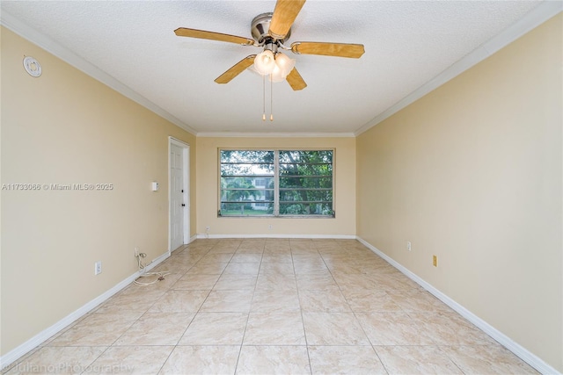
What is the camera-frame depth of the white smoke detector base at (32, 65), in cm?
184.1
